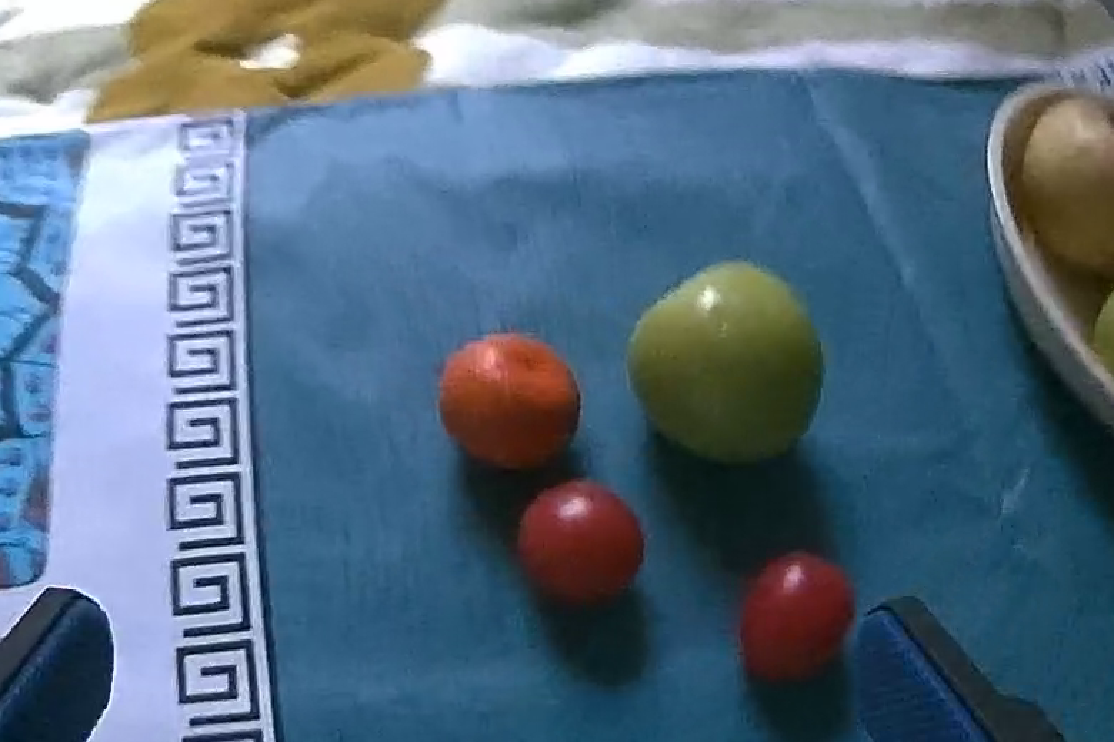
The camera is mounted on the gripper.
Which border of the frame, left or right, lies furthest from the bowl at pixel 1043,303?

left

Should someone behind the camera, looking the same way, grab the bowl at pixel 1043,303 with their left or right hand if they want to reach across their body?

left

